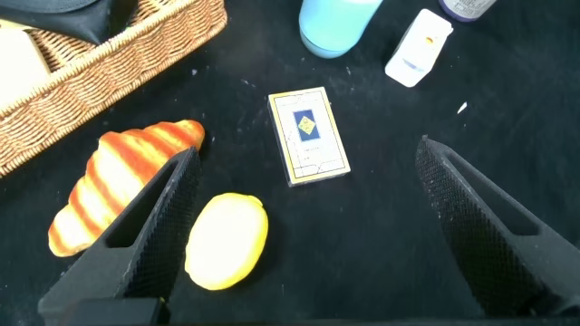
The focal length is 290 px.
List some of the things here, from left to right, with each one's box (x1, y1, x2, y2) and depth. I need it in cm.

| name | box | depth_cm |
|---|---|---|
| wicker basket | [0, 0, 227, 177] | 24.5 |
| croissant | [48, 120, 205, 256] | 22.9 |
| yellow lemon | [185, 193, 268, 290] | 21.9 |
| light blue bottle | [299, 0, 382, 59] | 30.0 |

